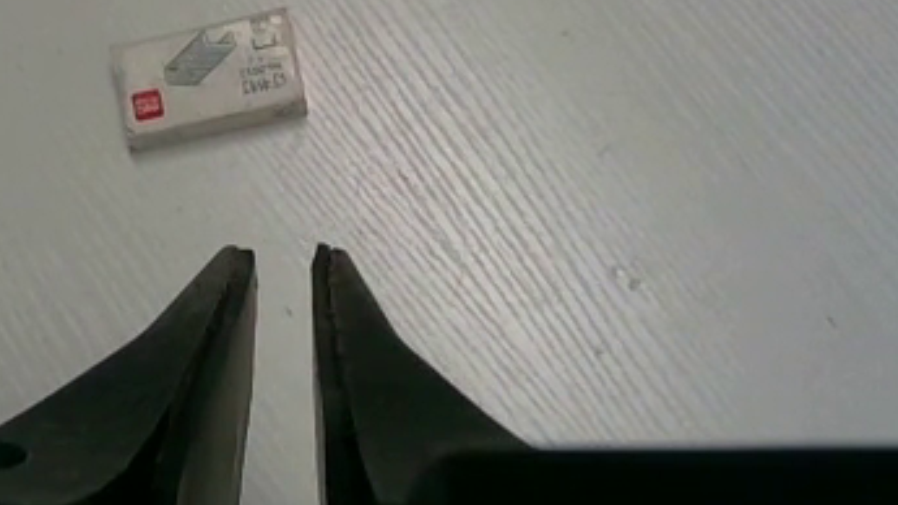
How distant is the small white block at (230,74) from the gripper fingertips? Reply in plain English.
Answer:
Roughly 160 mm.
